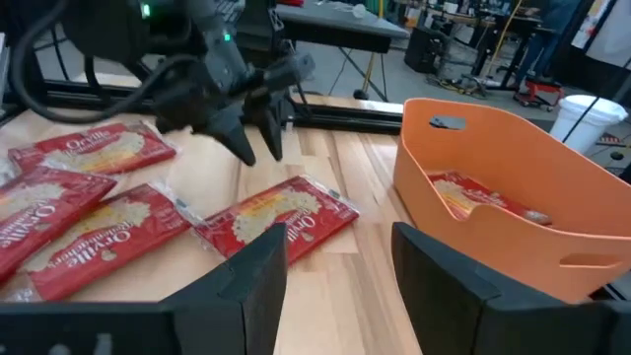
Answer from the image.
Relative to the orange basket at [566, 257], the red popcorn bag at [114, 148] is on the left in the image.
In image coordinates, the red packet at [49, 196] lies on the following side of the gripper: left.
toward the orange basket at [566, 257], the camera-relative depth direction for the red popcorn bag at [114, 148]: closer
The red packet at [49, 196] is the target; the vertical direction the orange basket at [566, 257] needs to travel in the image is up.
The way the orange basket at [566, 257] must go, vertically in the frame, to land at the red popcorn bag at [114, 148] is up.
